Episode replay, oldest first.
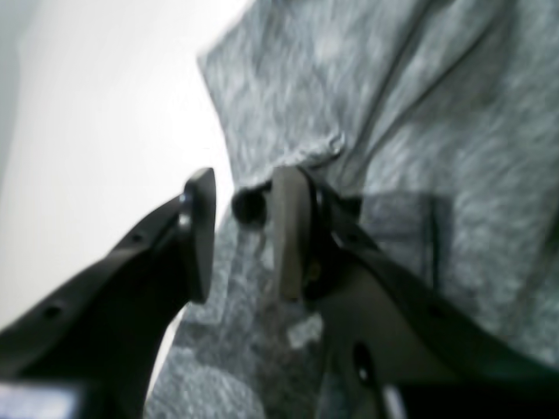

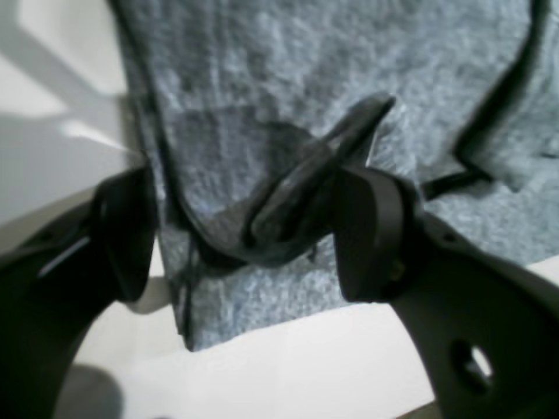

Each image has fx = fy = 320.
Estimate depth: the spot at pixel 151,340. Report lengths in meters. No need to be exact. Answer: 0.14 m
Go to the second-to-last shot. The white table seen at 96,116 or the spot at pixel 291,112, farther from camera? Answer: The white table seen at 96,116
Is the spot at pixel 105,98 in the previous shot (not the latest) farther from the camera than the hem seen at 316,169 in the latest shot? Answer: Yep
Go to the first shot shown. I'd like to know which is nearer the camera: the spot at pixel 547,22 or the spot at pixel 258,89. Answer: The spot at pixel 547,22
